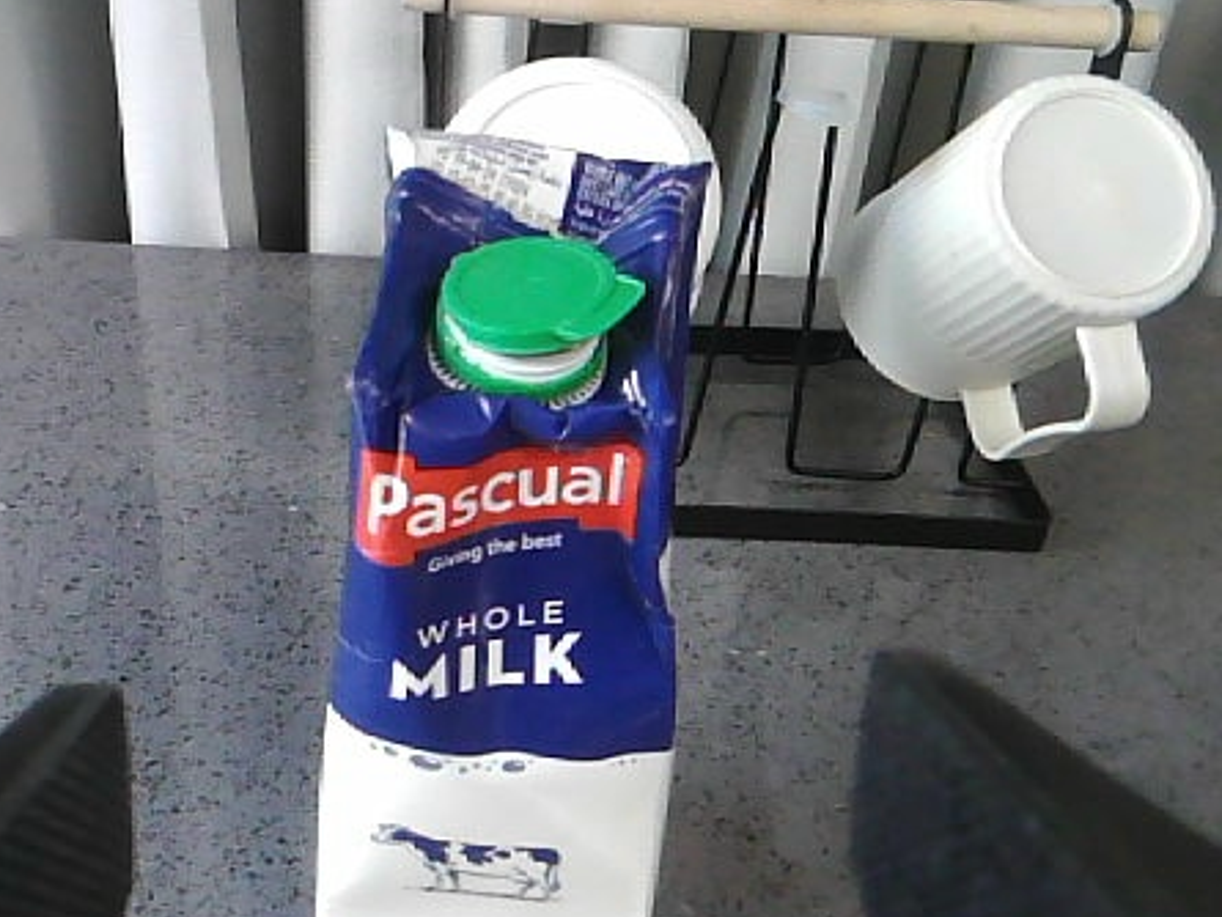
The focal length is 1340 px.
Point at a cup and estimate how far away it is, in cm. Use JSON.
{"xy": [1061, 218], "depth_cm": 38.5}
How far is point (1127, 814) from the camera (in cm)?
8.3
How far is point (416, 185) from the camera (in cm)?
24.6
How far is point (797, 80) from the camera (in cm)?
58.4
